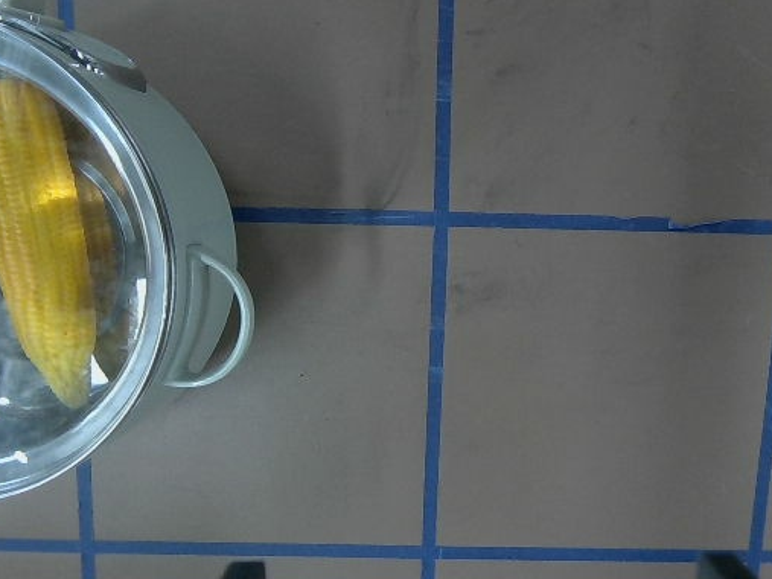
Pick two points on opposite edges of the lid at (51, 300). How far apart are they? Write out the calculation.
True size ~ 20.5 cm
Edges: (51, 51), (51, 476)
Size in pixels = 476 - 51 = 425 px
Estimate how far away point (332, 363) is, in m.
0.483
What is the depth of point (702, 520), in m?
0.506
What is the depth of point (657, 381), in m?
0.490
